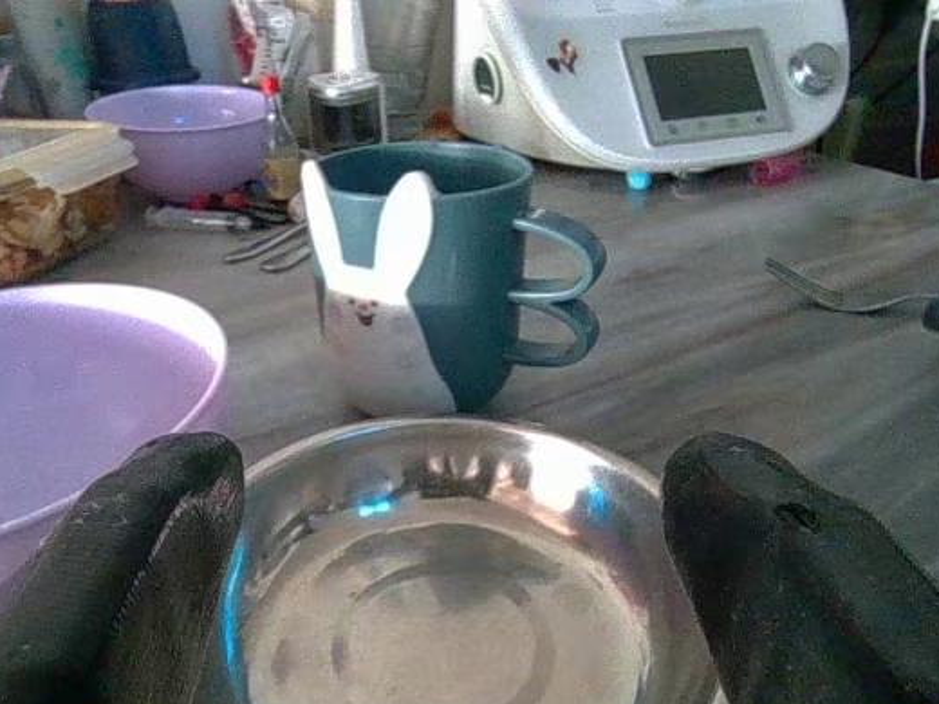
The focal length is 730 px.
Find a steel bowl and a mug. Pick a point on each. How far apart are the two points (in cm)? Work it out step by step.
Steel bowl: pixel (459, 668), depth ≈ 18.9 cm
Mug: pixel (419, 224), depth ≈ 22.6 cm
Gap in the image plane ≈ 12.7 cm
Depth gap = 22.6 - 18.9 = 3.7 cm
Straight-line distance = sqrt(gap in the image plane^2 + depth gap^2) = sqrt(12.7^2 + 3.7^2) = 13.2 cm
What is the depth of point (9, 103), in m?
0.561
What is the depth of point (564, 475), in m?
0.219
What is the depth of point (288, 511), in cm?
21.3
